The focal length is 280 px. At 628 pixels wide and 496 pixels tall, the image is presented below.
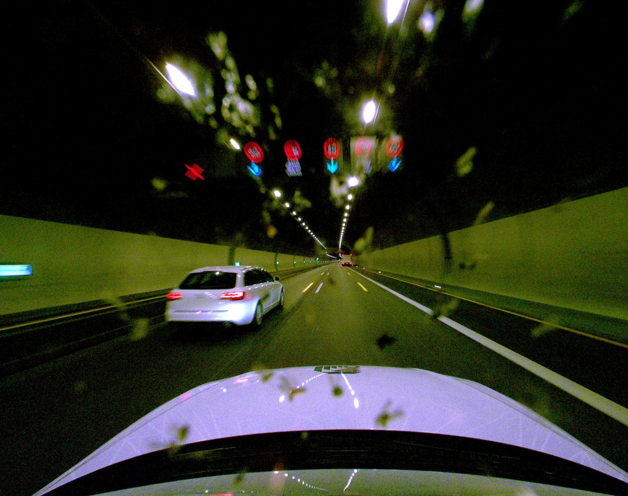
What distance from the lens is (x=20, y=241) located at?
963 centimetres

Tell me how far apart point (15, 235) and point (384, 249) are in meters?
33.5

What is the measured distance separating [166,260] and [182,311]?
14.4m

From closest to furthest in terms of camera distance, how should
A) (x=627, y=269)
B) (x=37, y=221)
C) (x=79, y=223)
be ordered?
(x=627, y=269)
(x=37, y=221)
(x=79, y=223)

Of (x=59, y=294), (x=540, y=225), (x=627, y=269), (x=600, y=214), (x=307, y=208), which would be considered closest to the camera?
(x=627, y=269)

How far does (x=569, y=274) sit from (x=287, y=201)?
24.1 metres

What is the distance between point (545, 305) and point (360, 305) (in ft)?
18.3

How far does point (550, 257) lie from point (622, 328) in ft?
12.1

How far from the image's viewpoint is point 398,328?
602 cm

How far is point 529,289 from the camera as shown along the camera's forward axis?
8908 mm

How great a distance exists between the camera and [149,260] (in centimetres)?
1577

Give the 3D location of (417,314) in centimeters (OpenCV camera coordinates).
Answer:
(296, 186, 765)

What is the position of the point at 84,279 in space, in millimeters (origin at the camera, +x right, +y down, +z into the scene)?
(-9057, 1253, 11802)

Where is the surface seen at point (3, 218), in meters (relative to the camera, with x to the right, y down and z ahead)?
(-9.15, -0.84, 9.06)

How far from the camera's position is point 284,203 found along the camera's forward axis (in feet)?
94.8

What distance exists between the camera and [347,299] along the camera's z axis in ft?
36.4

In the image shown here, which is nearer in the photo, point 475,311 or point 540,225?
point 475,311

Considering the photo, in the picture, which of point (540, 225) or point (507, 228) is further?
point (507, 228)

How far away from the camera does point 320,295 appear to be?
12854mm

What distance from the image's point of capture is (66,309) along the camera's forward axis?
9.53m

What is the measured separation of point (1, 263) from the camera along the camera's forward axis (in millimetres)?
9136

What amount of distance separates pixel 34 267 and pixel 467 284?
1720 cm

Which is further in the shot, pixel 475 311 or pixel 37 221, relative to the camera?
pixel 37 221
